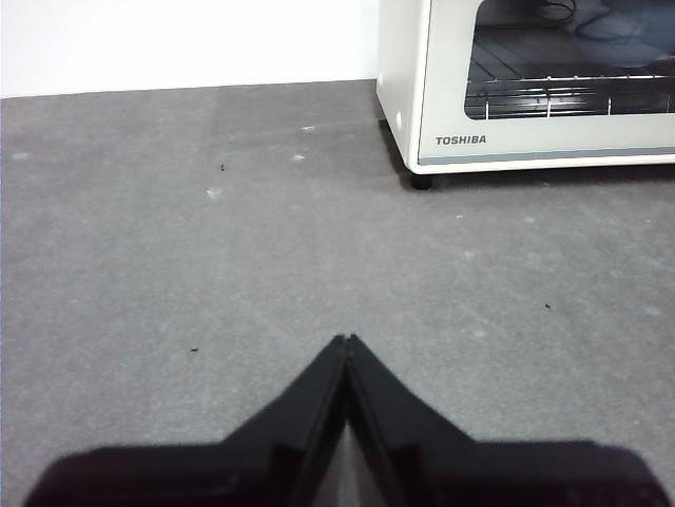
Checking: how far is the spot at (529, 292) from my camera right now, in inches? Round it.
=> Around 12 in.
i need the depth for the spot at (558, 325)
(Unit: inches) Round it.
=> Around 11 in.
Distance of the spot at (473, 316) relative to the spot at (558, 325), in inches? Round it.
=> Around 2 in.
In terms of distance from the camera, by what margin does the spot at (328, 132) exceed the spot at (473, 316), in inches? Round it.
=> Around 9 in.
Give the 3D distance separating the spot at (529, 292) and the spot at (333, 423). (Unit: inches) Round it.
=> Around 10 in.
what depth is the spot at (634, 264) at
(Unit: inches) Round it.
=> Around 13 in.
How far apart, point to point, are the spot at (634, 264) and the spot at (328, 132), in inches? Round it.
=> Around 13 in.
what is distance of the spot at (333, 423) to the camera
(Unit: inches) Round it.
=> Around 4 in.
